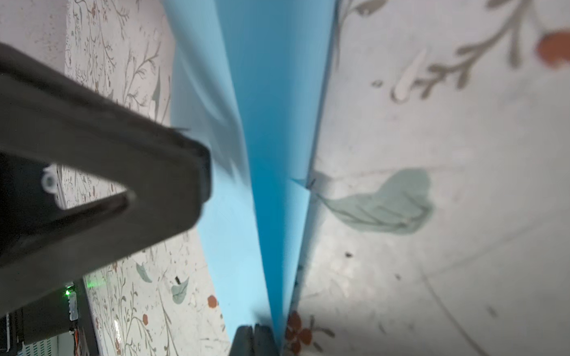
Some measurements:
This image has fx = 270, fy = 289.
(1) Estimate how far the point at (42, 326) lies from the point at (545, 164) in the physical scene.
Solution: 18.5 in
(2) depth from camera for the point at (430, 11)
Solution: 2.4 in
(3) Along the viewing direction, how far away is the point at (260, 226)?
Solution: 3.4 in
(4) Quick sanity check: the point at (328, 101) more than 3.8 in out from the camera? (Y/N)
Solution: N
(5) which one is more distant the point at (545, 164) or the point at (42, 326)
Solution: the point at (42, 326)
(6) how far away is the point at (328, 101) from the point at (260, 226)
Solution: 1.6 in
